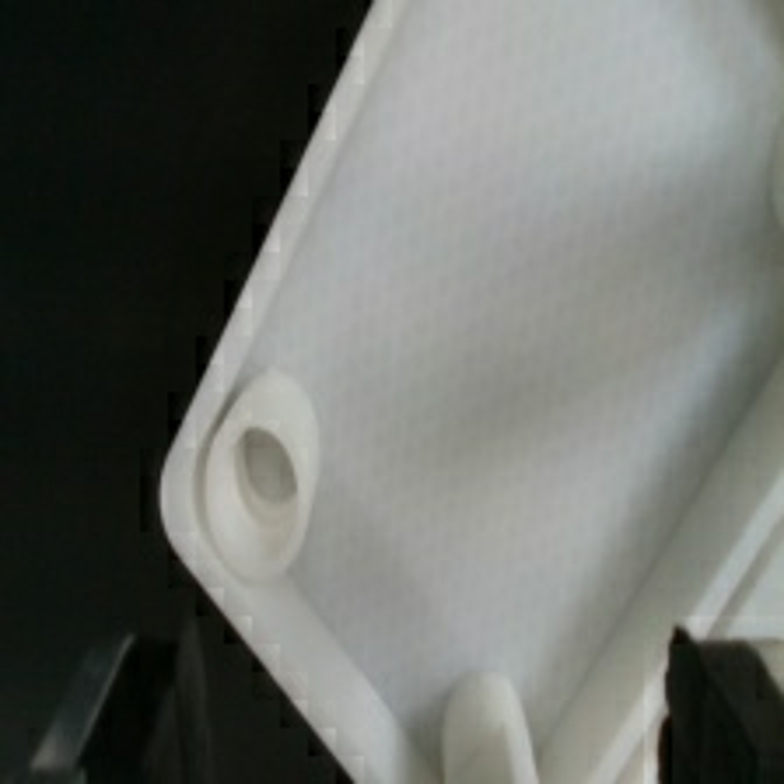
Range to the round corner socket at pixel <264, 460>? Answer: 19.8 cm
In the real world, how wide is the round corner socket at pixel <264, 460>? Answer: 3.5 cm
